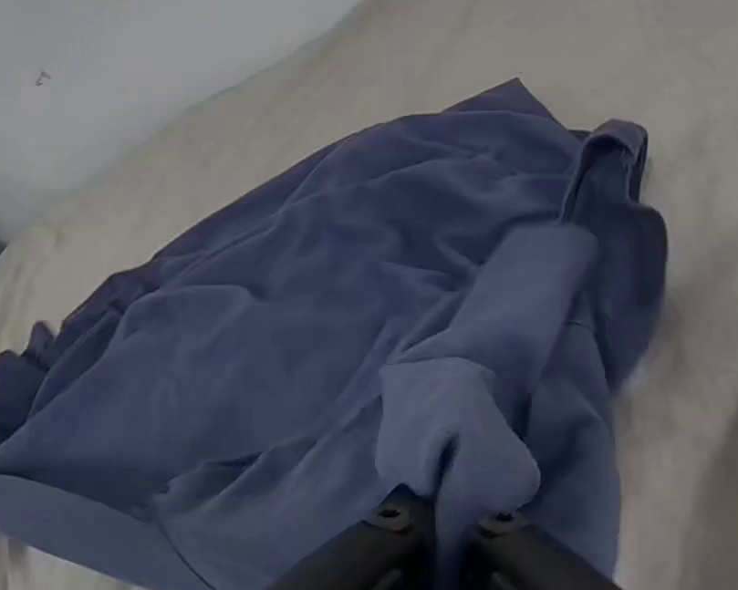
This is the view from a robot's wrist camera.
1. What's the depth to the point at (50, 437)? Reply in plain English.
The point at (50, 437) sits about 320 millimeters away.
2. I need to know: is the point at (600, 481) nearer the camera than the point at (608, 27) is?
Yes
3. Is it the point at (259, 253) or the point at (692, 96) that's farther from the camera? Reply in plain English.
Probably the point at (259, 253).
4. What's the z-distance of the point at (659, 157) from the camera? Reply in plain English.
Its depth is about 236 millimeters.
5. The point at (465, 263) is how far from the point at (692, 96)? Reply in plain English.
The distance is about 174 millimeters.
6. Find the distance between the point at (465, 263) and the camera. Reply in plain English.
The camera is 239 millimeters from the point at (465, 263).
